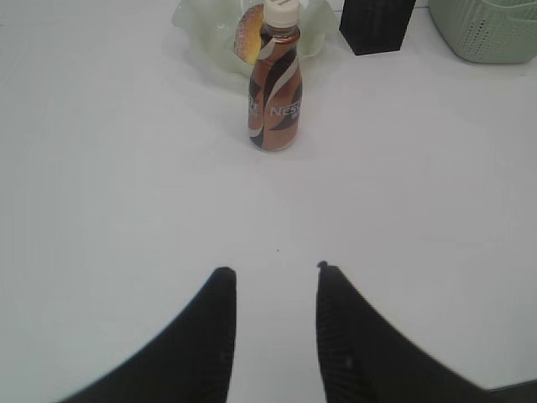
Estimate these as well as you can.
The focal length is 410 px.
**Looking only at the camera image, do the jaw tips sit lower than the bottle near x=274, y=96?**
Yes

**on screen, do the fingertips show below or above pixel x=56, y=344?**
Above

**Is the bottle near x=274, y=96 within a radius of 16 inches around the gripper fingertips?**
Yes

